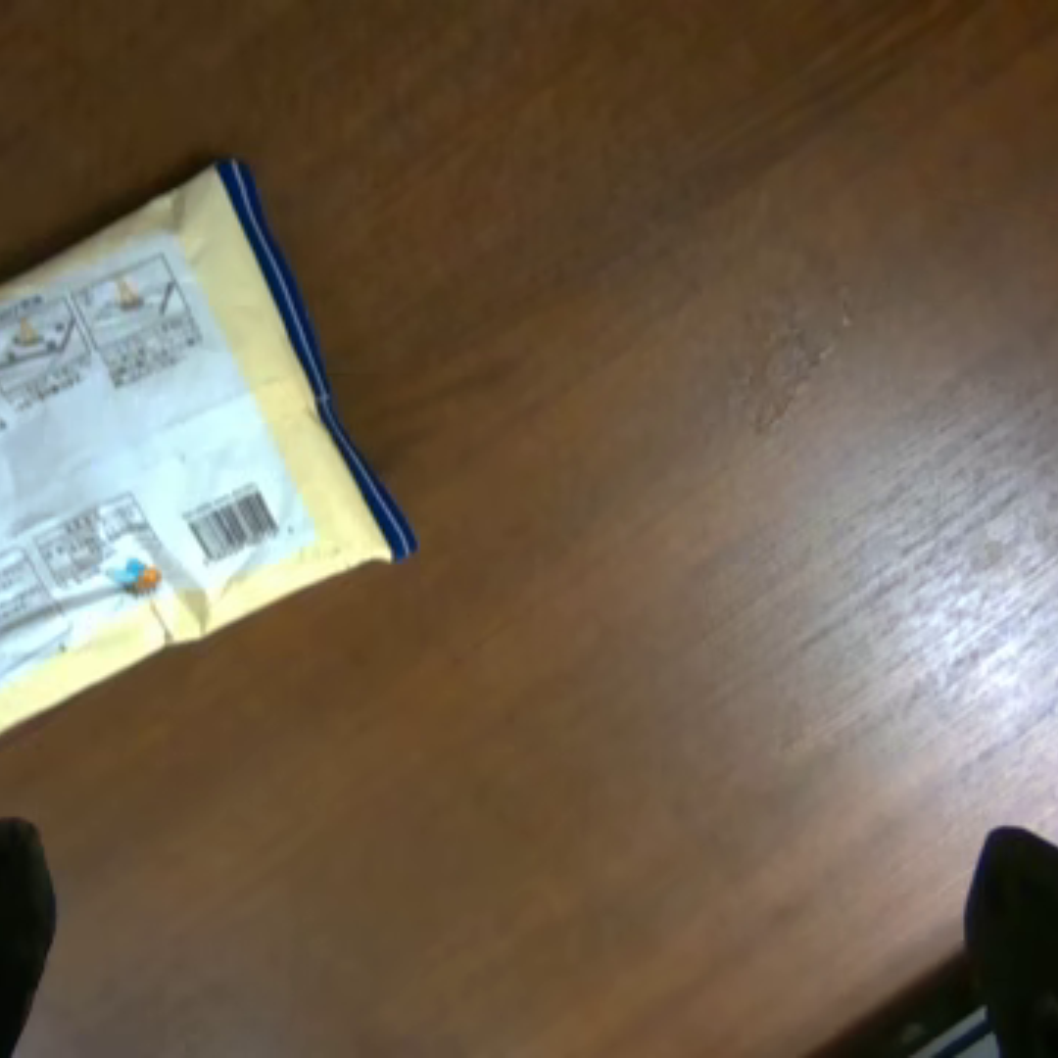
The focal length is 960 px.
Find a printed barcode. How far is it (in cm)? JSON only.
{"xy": [230, 524], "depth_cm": 30.5}
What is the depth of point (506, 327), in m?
0.330
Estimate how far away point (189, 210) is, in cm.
29.5
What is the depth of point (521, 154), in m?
0.318
